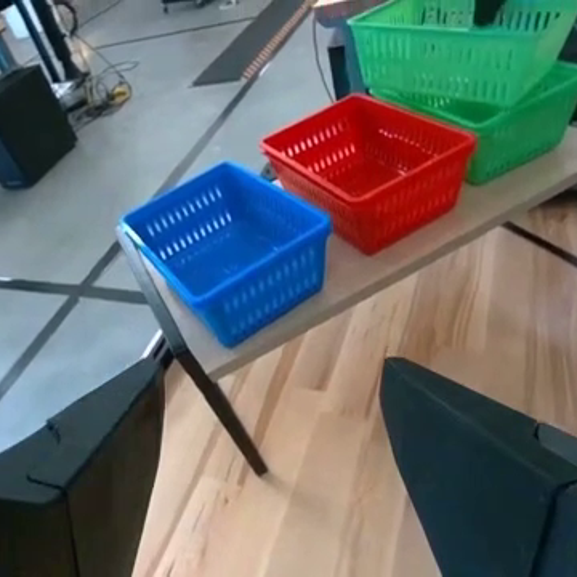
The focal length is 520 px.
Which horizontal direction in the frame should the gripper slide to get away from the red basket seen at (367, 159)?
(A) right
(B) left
B
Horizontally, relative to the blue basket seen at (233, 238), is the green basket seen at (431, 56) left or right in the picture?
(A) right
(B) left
A
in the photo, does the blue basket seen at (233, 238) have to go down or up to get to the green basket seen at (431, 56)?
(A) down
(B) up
B
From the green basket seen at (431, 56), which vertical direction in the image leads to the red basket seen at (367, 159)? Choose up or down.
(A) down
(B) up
A
